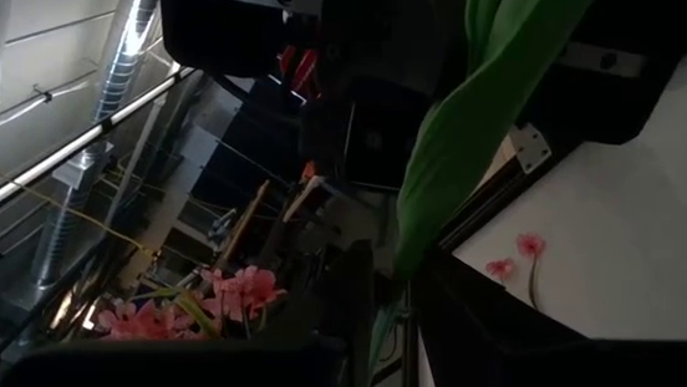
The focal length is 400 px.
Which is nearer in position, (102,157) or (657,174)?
(657,174)

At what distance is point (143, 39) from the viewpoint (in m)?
3.92

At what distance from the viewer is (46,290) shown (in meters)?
4.83

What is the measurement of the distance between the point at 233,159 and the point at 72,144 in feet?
6.14

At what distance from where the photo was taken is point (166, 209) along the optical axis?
5.02m

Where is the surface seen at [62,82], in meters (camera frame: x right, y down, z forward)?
(-2.537, -1.005, 3.745)

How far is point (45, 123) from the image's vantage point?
374.4cm

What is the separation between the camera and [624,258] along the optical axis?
393 mm

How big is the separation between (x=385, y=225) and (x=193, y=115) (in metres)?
2.91

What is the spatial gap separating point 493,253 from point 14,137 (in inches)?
165.35

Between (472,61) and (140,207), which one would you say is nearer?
(472,61)

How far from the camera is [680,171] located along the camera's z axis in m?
0.39

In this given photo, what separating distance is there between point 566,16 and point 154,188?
5458mm

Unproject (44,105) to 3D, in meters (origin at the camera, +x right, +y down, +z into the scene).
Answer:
(-2.619, -0.776, 3.635)

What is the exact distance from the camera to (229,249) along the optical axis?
354.5cm

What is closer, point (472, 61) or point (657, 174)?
point (472, 61)

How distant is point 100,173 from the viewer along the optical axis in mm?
4870
